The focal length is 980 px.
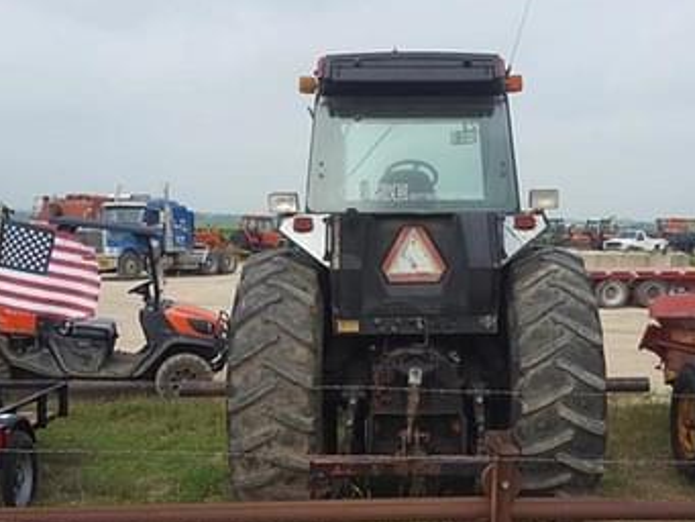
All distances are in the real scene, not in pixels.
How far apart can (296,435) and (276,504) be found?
1.60 meters

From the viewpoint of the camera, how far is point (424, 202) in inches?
216

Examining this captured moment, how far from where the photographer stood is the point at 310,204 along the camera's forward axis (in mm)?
5531

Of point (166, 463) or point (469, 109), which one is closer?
point (469, 109)

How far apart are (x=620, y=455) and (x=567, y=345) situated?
97.5 inches

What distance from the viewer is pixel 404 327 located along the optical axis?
5.17m

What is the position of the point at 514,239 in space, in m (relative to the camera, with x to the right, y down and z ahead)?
(0.90, -0.12, 5.28)

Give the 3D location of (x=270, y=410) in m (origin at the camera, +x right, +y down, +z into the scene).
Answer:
(-0.38, 0.73, 4.84)

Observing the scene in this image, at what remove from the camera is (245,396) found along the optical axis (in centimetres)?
487

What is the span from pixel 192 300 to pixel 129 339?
682 centimetres

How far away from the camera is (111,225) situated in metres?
9.03

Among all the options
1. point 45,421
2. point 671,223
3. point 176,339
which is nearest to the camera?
point 45,421

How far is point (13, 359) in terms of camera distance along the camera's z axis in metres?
9.26

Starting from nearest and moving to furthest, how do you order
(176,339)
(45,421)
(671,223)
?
(45,421), (176,339), (671,223)

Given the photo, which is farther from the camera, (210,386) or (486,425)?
(210,386)

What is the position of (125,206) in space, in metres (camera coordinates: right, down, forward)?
(-6.71, -1.63, 30.32)

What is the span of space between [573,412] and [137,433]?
399cm

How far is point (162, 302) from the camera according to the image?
10025 millimetres

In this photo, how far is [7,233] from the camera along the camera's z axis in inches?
132

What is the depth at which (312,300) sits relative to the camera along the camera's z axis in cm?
522

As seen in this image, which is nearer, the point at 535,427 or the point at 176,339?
the point at 535,427

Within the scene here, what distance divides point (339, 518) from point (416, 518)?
26 cm

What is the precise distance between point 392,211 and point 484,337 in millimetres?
904
